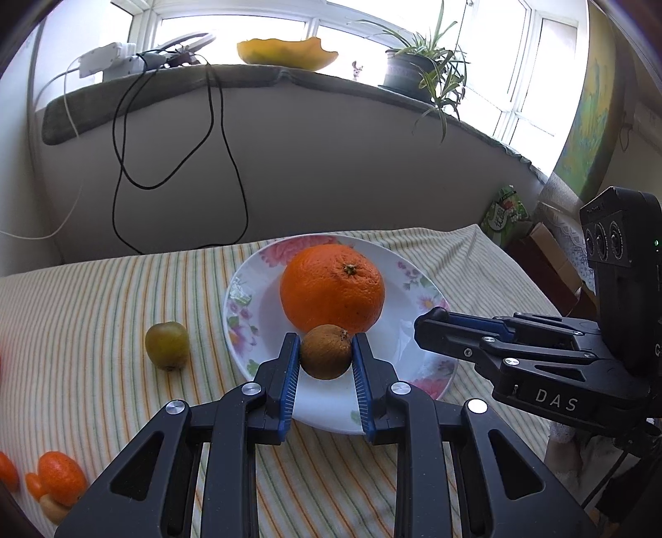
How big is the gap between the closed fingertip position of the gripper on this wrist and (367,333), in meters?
0.079

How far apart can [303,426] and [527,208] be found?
120.6 centimetres

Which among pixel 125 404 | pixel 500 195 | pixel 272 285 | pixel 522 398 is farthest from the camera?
pixel 500 195

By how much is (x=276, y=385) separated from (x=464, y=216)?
79.5cm

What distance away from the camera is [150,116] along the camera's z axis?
0.251 m

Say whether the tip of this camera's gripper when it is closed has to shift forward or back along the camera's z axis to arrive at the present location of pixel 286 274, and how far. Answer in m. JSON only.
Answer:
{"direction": "forward", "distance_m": 0.041}

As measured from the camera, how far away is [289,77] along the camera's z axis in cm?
29.5

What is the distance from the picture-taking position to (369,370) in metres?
0.089

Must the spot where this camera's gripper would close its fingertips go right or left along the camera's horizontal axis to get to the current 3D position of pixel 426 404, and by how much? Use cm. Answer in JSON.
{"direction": "right", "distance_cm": 3.1}

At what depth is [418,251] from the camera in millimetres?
312

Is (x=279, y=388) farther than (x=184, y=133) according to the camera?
No

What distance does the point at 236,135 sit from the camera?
13.24 inches

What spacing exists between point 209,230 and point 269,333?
1.110ft

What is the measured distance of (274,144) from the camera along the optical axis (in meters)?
0.373

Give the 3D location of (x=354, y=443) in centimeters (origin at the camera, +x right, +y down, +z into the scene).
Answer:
(1.8, 10.7, 13.6)

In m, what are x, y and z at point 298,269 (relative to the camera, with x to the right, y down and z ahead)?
(-0.018, -0.004, 0.164)

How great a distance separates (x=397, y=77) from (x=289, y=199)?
365 mm

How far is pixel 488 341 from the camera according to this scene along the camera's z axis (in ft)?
0.352

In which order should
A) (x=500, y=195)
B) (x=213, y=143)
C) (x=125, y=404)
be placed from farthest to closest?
(x=500, y=195) → (x=213, y=143) → (x=125, y=404)

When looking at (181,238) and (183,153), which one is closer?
(183,153)

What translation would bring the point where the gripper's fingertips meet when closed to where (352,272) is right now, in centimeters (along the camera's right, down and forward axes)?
(1.7, -3.7, 3.1)

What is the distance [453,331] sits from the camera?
131 mm

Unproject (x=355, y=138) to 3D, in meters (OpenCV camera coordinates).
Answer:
(0.053, -0.249, 0.416)

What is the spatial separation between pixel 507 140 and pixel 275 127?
202.6cm

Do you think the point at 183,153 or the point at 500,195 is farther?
the point at 500,195

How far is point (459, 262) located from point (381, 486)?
0.947 ft

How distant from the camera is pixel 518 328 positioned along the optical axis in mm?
132
